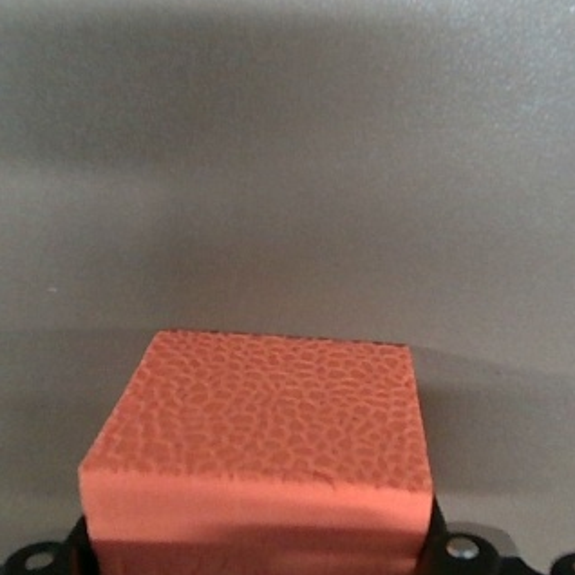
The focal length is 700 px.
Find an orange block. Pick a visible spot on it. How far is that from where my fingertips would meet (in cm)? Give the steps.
Where the fingertips would meet: at (273, 503), depth ≈ 16.4 cm
Orange block: at (255, 476), depth ≈ 11.7 cm
Ahead = object depth - fingertip depth = 11.7 - 16.4 = -4.7 cm
Right of the fingertips ≈ 0.0 cm
Down from the fingertips ≈ -2.2 cm
Straight-line distance = sqrt(ahead^2 + right^2 + down^2) = sqrt((-4.7)^2 + 0.0^2 + (-2.2)^2) = 5.2 cm
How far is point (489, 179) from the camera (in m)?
0.149
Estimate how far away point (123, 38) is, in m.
0.144
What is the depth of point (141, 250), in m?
0.156
